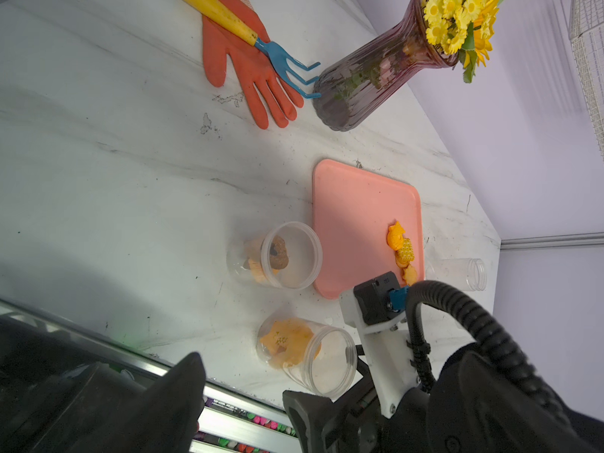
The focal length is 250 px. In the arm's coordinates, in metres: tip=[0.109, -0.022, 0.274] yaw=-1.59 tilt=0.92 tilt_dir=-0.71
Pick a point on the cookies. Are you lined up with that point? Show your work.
Cookies: at (288, 341)
Where the gripper would land if it went straight down: (189, 305)
Gap right in the image ≈ 0.096 m
Gap up in the image ≈ -0.039 m
Image right, in the arm's axes = (cos(yaw), sin(yaw)) = (cos(-1.59), sin(-1.59)) = (-0.019, -1.000)
Image up, in the arm's axes = (-sin(yaw), cos(yaw)) = (1.000, -0.019)
Move = gap right * image right + gap up * image up = 0.096 * (-0.019, -1.000) + (-0.039) * (1.000, -0.019) = (-0.041, -0.095) m
Goal = tip + move = (0.109, -0.022) + (-0.041, -0.095) = (0.068, -0.117) m
Length of the move = sqrt((-0.041)^2 + (-0.095)^2) = 0.103 m
Lined up (within 0.02 m)? 0.103 >= 0.02, so no
